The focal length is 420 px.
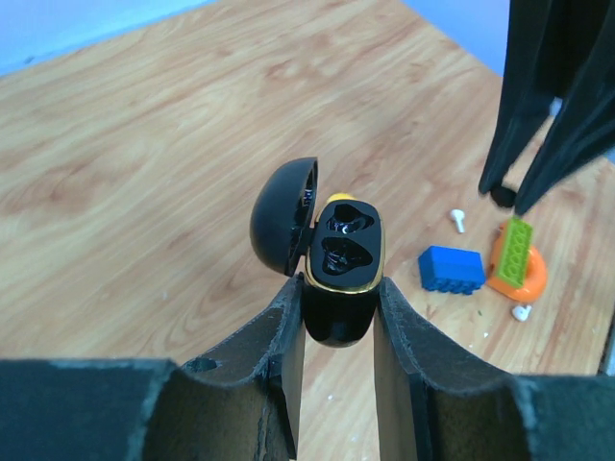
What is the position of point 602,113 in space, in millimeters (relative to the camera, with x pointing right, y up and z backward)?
(147, 58, -193)

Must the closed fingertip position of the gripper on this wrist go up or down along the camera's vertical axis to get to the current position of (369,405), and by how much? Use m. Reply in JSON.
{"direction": "down", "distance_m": 0.143}

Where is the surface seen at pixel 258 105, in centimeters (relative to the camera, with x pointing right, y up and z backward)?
(-6.0, 15.9, -53.6)

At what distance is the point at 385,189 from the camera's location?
1.698 feet

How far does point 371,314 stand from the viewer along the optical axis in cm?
12.2

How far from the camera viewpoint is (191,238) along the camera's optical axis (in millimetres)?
420

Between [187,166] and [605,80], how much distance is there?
39.0 centimetres

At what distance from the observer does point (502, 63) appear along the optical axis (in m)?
0.758

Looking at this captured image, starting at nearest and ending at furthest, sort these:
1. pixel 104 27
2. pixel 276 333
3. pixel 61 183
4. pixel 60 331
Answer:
1. pixel 276 333
2. pixel 60 331
3. pixel 61 183
4. pixel 104 27

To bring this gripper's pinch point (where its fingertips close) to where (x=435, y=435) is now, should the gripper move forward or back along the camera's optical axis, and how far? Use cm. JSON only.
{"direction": "back", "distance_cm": 9.6}

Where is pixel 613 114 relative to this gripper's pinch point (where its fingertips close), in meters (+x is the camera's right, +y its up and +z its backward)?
(0.145, 0.079, -0.050)

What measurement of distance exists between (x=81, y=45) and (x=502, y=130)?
19.70 inches

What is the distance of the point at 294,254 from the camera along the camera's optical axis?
113 millimetres

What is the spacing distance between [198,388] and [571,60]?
9.75 inches

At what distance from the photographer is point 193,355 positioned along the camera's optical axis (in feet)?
1.197

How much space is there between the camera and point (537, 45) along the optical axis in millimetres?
190

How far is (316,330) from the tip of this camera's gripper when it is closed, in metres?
0.028

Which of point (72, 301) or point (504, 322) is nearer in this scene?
point (72, 301)

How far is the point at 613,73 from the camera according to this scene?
17.0 cm

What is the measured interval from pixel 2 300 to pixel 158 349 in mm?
127

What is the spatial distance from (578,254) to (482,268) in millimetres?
206

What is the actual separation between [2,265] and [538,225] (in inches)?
24.02

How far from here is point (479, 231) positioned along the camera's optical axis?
522 mm

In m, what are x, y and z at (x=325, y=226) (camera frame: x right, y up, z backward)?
(0.006, 0.001, -0.129)

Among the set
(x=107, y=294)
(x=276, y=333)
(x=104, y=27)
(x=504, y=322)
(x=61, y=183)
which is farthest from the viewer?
(x=104, y=27)

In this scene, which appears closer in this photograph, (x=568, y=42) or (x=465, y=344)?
(x=568, y=42)
